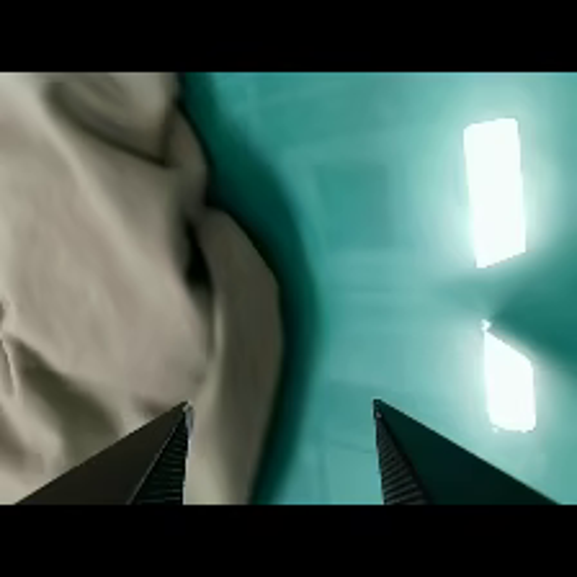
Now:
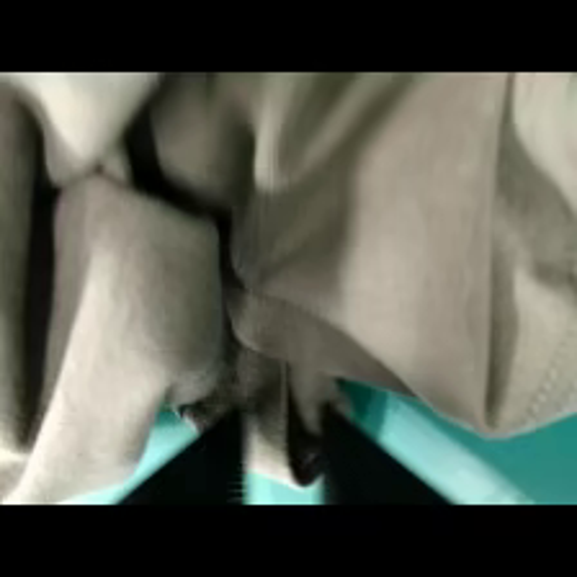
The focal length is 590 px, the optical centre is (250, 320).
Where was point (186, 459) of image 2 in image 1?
on the gripper
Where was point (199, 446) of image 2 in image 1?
on the gripper
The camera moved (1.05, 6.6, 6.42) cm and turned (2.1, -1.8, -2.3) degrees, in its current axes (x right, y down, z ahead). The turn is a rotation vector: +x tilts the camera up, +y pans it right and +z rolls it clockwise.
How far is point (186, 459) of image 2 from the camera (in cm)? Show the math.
Match in image 1: it moves with the camera, so can't triangulate
Depth ≈ 14.9 cm
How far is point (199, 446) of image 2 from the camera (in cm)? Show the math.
Match in image 1: it moves with the camera, so can't triangulate
Depth ≈ 15.7 cm
